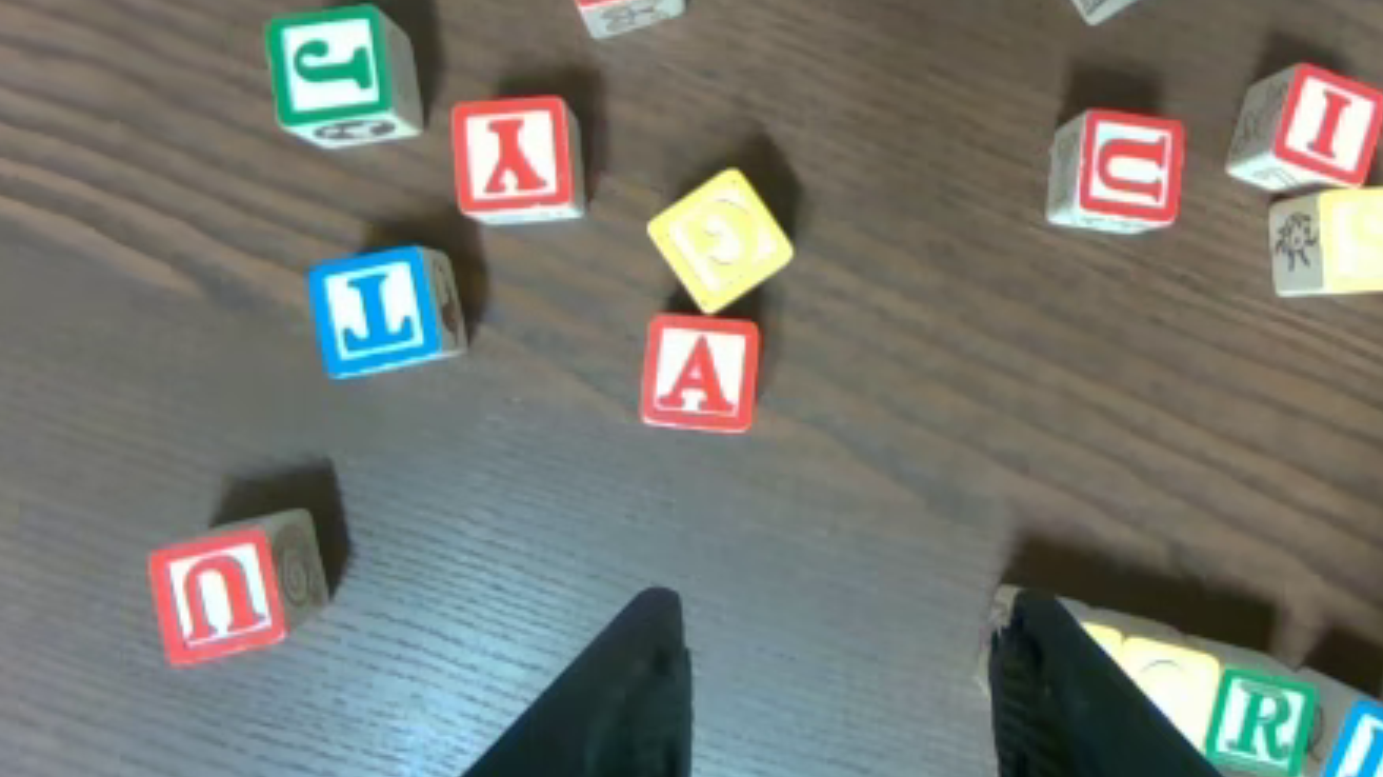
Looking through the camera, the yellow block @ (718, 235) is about 28.2cm away.
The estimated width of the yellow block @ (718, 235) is 2.9cm.
